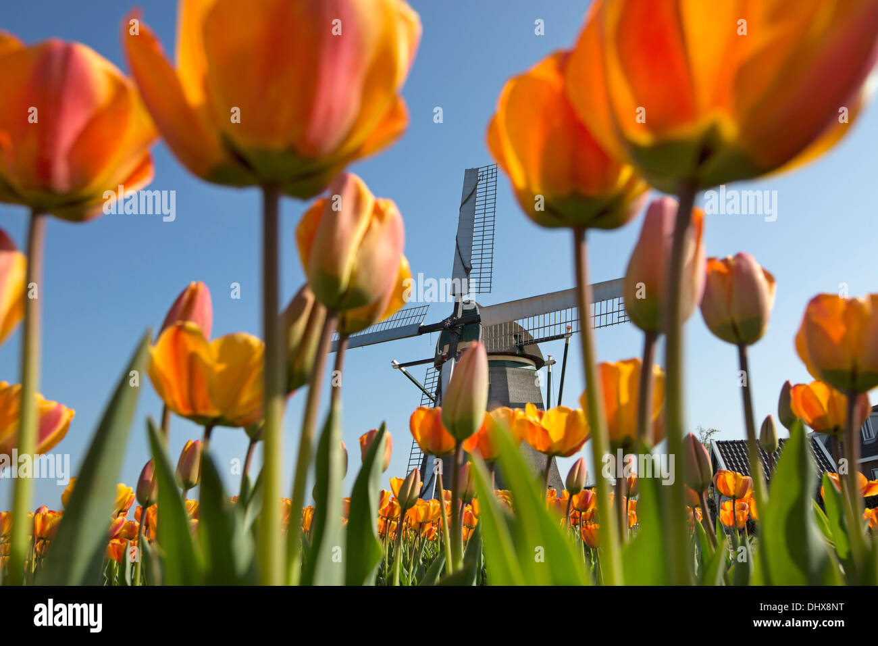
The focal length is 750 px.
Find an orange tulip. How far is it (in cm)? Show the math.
Position in the image: (558, 155)
Opposite edges: (506, 82), (608, 228)
Span in the image = sqrt((608 - 506)^2 + (228 - 82)^2) = 178 px
Actual span ≈ 7.5 cm
Depth = focal length * actual span / span in the image = 750 * 7.5 / 178 = 31.6 cm
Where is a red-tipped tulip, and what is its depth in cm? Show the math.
Position in the image: (350, 245)
Opposite edges: (348, 309), (352, 175)
Span in the image = sqrt((352 - 348)^2 + (309 - 175)^2) = 134 px
Actual span ≈ 5.6 cm
Depth = focal length * actual span / span in the image = 750 * 5.6 / 134 = 31.3 cm
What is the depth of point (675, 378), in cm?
22.8
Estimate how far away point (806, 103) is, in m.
0.23
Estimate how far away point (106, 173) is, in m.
0.29
